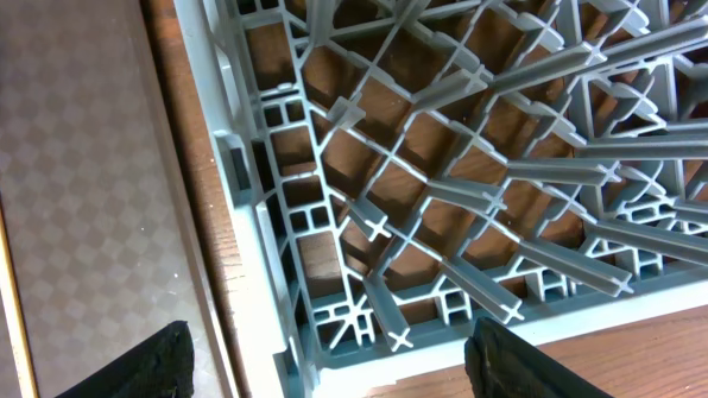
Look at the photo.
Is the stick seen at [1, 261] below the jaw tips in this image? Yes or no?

No.

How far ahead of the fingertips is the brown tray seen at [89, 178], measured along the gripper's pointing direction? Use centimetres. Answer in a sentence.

The axial distance from the jaws to the brown tray seen at [89, 178] is 16.1 centimetres.

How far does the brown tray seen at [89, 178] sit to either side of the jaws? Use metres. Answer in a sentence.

Lining my fingers up with the brown tray seen at [89, 178] takes a sideways move of 0.153 metres to the left.

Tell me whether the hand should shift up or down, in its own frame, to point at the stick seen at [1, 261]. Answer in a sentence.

To aim directly at the stick seen at [1, 261], the end effector must shift, in its own frame, down.

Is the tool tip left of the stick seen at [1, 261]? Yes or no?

No

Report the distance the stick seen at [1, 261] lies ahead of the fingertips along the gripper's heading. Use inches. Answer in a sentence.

The remaining forward travel before the fingers are even with the stick seen at [1, 261] is 5.6 inches.

